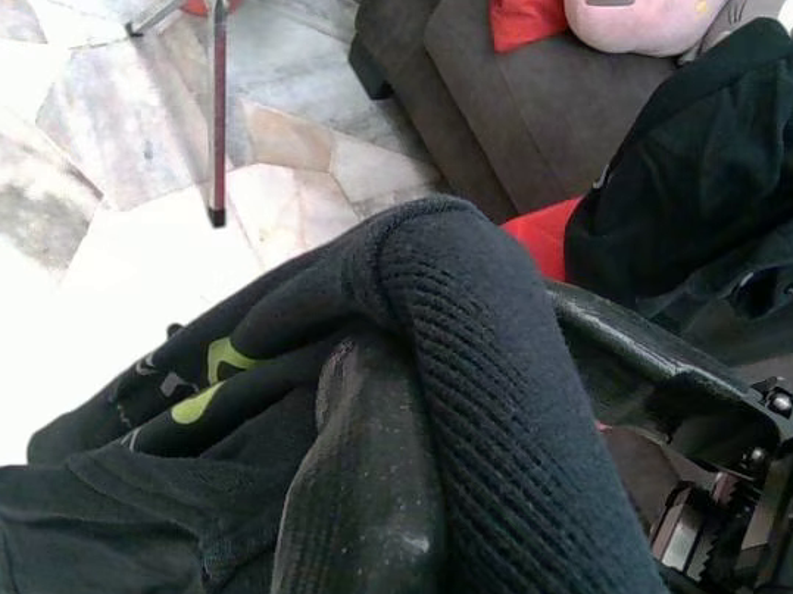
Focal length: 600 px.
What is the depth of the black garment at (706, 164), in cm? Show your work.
True size ≈ 20.5 cm
Edge pixels: (706, 53), (706, 303)
Size in the image = 303 − 53 = 250 px
Depth = focal length × true size / size in the image = 600 × 20.5 / 250 = 49.2 cm
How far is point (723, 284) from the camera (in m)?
0.47
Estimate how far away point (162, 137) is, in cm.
99.6
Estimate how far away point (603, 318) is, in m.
0.10
